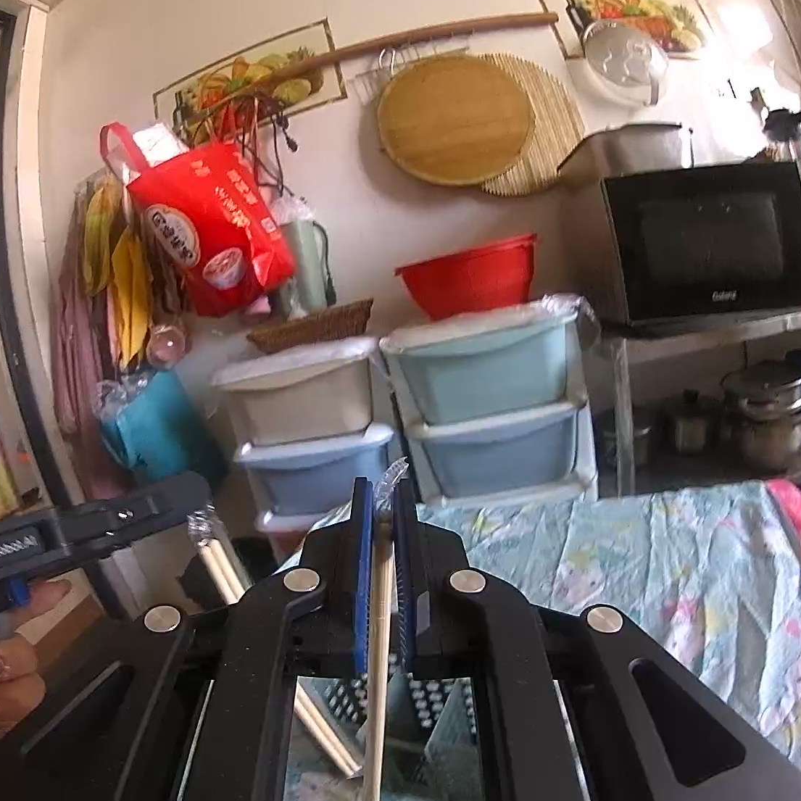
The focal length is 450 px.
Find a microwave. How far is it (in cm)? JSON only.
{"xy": [709, 245], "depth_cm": 56.3}
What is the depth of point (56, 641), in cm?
123.3
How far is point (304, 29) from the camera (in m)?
0.95
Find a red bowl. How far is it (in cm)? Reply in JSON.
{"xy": [470, 281], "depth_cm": 74.0}
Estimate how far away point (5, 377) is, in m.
1.17
